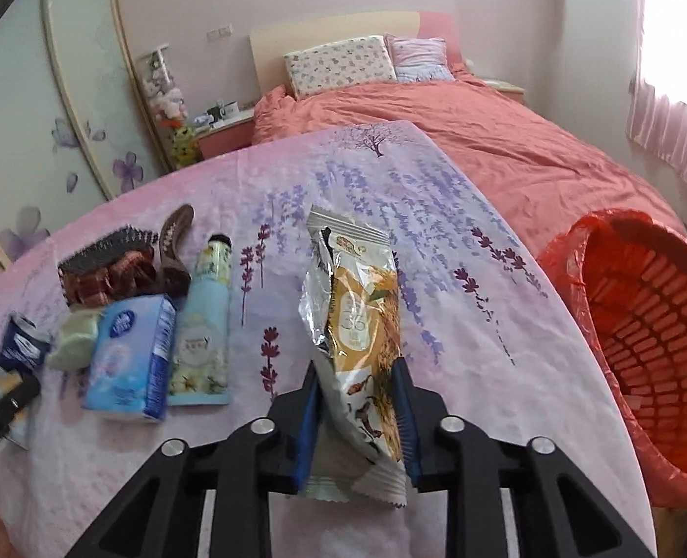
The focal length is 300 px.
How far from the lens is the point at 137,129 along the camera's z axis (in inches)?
63.34

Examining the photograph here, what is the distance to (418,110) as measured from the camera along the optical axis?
125.6 cm

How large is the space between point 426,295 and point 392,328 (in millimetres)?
55

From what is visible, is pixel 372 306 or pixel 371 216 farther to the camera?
pixel 371 216

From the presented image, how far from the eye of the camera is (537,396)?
114 mm

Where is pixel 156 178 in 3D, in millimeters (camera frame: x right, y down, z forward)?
(-1409, -764, 1872)

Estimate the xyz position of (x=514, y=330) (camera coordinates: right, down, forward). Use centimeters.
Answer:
(9.1, 2.7, 14.1)

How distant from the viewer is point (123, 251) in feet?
0.611

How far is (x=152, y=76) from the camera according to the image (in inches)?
55.39

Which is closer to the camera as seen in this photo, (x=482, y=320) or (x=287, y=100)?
(x=482, y=320)

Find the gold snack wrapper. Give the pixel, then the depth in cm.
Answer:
(361, 348), 10.3 cm

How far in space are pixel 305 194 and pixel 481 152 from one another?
2.836ft

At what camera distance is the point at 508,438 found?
105mm

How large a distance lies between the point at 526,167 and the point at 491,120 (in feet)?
1.671

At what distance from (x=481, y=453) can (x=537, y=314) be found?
11.8 cm

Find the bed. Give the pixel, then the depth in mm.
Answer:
[492,154], 863 mm

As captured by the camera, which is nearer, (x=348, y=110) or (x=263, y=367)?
(x=263, y=367)

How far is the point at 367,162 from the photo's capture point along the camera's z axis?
11.52 inches

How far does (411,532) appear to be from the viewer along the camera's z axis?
0.086 meters
